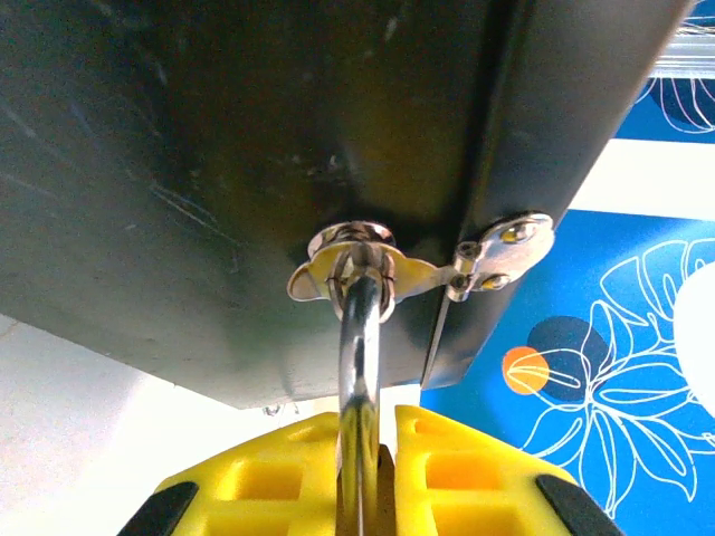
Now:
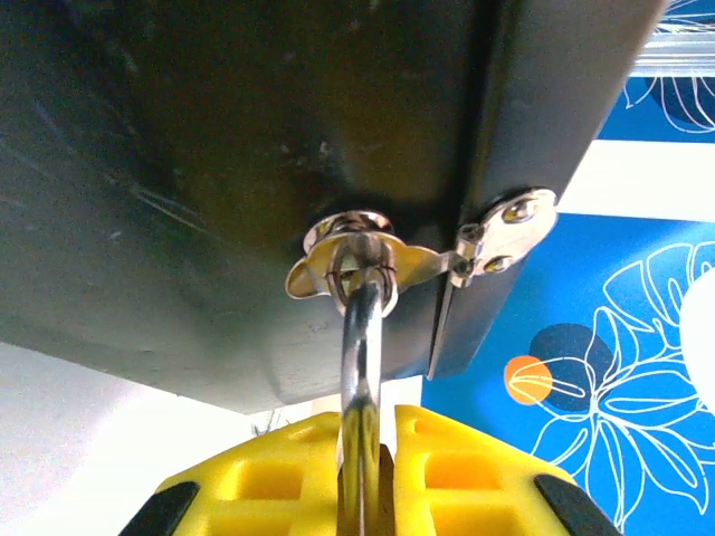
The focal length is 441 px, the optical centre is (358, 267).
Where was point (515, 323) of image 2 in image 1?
[514, 315]
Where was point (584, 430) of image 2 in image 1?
[579, 419]
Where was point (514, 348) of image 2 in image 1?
[513, 340]
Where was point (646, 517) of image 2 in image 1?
[636, 503]
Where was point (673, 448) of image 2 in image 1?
[664, 438]
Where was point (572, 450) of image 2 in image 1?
[567, 439]
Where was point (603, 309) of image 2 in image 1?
[600, 303]
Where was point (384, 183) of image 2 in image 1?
moved
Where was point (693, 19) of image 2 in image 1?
[693, 22]
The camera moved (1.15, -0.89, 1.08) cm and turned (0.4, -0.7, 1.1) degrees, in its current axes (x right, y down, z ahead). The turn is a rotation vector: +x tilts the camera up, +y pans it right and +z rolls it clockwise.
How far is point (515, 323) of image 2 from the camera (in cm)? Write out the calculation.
In image 1: (514, 315)
Lens distortion: small
With the camera's turn undone = (514, 315) rotated by (-0.4, 0.7, -1.1) degrees = (521, 315)
Shift in y = 315 - 323 = -8 px, too small to triangulate
Depth ≈ 57.7 cm
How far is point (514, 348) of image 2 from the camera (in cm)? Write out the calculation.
In image 1: (513, 340)
Lens distortion: small
With the camera's turn undone = (513, 340) rotated by (-0.4, 0.7, -1.1) degrees = (521, 340)
Shift in y = 340 - 348 = -8 px, too small to triangulate
Depth ≈ 57.0 cm
